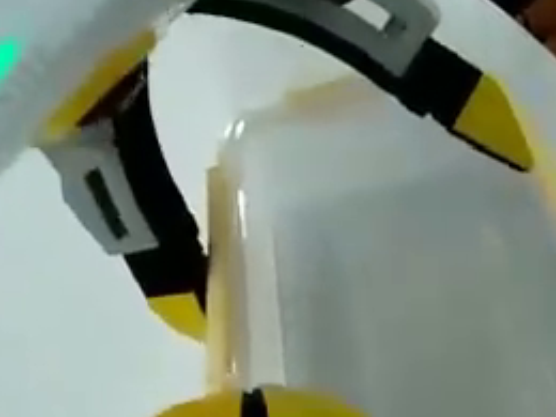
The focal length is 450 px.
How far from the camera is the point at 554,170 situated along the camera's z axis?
0.235 meters

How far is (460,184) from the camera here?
0.822 feet

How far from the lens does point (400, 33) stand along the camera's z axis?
0.382 feet

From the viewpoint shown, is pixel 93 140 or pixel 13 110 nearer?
pixel 13 110

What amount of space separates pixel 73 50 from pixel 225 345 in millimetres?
118

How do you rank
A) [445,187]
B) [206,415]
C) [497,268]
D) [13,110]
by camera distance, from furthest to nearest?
[445,187] > [497,268] > [206,415] > [13,110]

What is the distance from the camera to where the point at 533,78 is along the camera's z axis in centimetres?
29.4

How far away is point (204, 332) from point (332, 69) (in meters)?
0.268

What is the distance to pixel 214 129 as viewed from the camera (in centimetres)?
35.9

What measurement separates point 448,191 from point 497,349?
0.332 ft

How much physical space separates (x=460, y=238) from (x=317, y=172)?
4.14 inches

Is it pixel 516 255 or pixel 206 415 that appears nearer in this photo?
pixel 206 415

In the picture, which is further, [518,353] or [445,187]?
[445,187]

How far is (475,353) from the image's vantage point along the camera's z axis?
183mm

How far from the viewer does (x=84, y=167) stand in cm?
13.6

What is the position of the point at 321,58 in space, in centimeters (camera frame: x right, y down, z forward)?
(4.0, -13.2, 38.6)

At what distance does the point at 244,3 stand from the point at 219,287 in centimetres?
9.9

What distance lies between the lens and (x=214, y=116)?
372 mm

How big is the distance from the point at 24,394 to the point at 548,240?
0.310 m

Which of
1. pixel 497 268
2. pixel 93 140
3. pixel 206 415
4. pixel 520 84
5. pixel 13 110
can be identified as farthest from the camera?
pixel 520 84

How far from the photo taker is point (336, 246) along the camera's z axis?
0.247 meters

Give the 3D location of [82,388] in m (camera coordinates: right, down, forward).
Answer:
(-0.108, 0.103, 0.223)

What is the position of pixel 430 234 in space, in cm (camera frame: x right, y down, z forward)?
(8.2, 1.4, 23.4)
